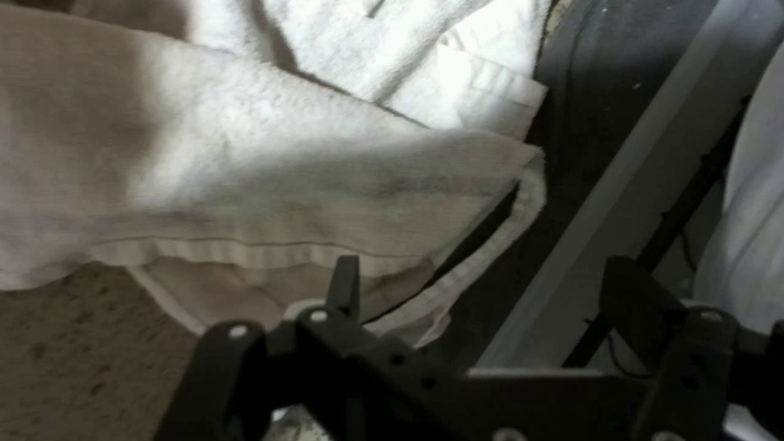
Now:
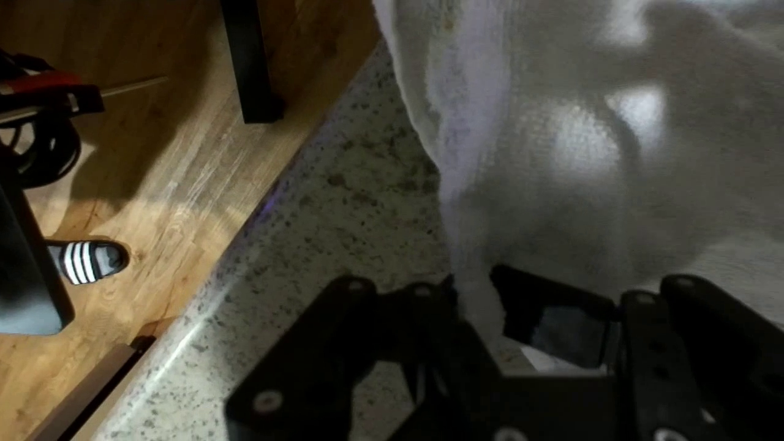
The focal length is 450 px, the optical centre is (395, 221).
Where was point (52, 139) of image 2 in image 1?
out of view
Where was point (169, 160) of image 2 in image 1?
out of view
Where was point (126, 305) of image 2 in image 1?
out of view
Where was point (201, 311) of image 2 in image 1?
out of view
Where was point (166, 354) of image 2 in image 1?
out of view
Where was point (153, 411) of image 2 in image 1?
out of view
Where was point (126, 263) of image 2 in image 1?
out of view
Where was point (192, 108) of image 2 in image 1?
out of view
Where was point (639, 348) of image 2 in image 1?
on the gripper
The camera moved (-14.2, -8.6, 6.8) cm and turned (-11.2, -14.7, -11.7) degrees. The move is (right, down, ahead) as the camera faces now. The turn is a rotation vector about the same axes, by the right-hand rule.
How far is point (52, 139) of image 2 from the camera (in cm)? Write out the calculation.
Same point in image 1: out of view, so can't triangulate
Depth by eye ≈ 51.0 cm
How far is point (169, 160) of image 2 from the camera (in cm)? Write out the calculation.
Same point in image 1: out of view, so can't triangulate
Depth by eye ≈ 121.6 cm
